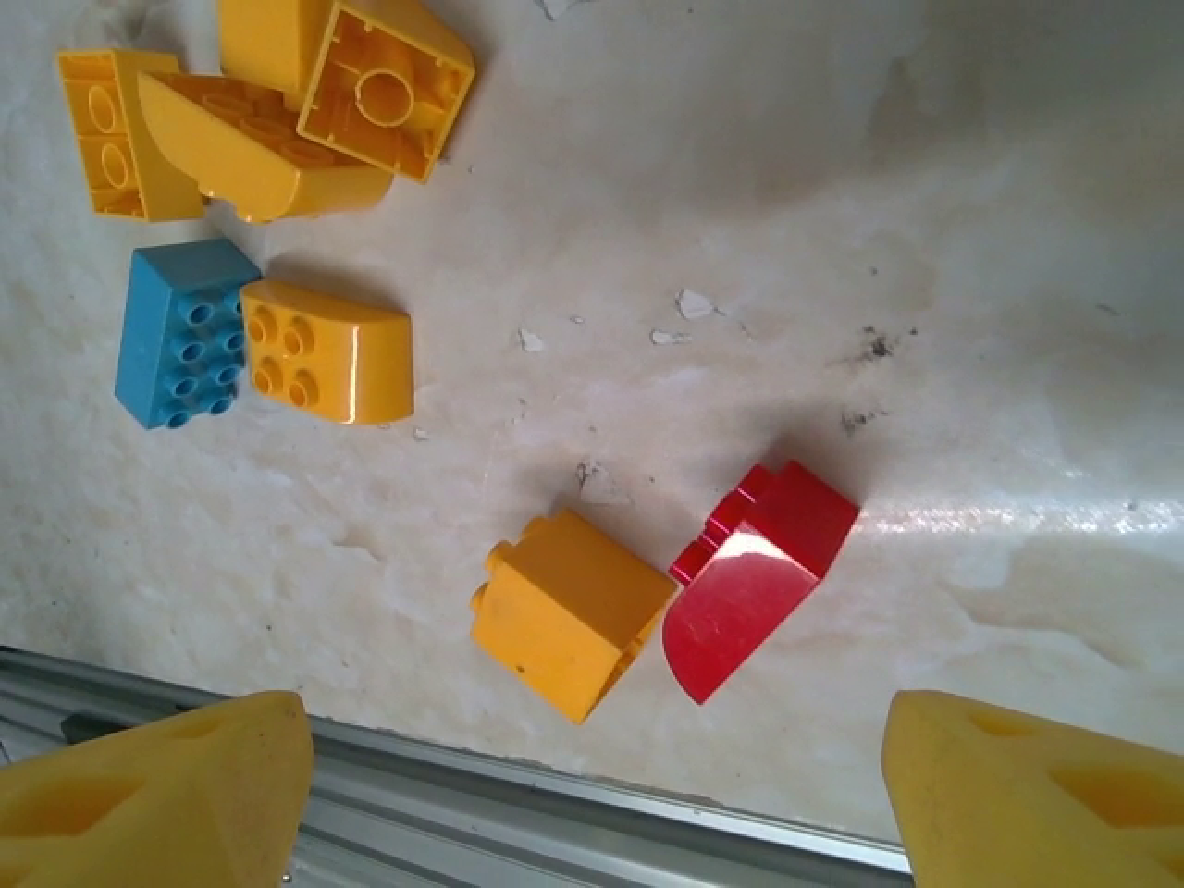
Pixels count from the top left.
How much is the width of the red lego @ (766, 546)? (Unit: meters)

0.024 meters

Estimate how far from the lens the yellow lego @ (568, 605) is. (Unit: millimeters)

176 millimeters

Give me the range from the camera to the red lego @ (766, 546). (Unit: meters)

0.141 meters

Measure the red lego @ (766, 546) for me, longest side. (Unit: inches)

2.1 inches

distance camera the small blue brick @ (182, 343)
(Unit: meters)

0.229 meters

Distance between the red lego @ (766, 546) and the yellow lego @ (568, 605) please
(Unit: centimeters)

5.6 centimeters

